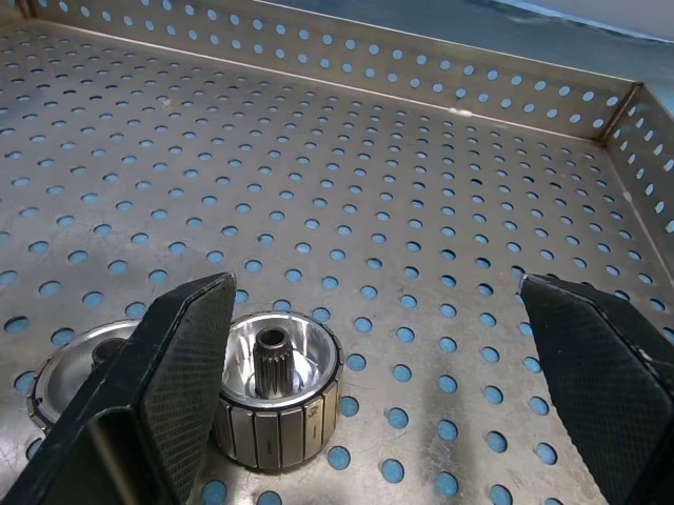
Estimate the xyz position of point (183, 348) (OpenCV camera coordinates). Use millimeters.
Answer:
(-26, 16, 71)

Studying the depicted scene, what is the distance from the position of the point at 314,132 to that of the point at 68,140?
11.8 cm

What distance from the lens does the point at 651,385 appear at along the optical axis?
60 mm

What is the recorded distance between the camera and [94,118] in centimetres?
20.4

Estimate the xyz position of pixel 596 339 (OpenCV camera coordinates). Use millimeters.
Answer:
(46, 15, 73)

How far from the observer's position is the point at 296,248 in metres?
0.164

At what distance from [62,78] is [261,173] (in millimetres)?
136

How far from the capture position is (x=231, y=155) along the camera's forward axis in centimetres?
19.7

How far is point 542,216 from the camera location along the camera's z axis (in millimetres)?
197

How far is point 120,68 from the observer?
0.794 feet

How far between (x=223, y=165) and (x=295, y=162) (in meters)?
0.033

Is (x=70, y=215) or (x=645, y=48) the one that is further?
(x=645, y=48)

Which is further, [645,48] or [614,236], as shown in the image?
[645,48]

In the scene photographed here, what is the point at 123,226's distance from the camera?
0.521 ft

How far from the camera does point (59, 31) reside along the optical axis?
0.265 m

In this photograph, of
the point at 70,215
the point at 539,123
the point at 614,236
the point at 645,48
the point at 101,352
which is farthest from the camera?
the point at 645,48

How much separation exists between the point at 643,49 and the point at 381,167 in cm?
36.5
